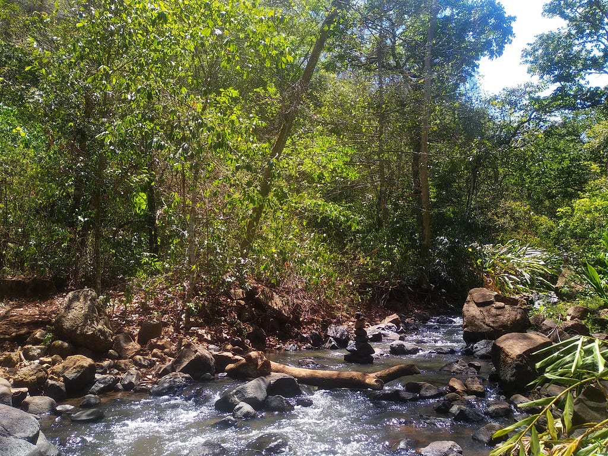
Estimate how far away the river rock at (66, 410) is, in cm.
540.6
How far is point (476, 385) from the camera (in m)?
6.51
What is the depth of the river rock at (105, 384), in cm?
621.9
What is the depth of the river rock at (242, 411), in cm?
551.2
